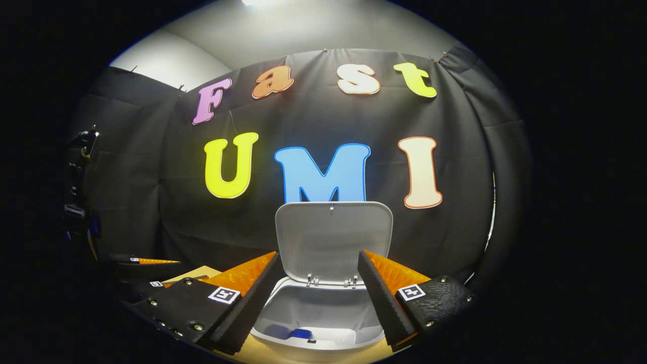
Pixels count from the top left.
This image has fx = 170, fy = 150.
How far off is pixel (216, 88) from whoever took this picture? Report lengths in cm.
56.4 cm

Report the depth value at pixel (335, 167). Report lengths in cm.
54.9 cm

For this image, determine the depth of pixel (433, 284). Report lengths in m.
0.062 m

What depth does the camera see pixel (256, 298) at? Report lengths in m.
0.073 m

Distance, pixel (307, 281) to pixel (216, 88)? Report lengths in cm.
101.0 cm

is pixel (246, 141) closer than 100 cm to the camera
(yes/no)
Yes

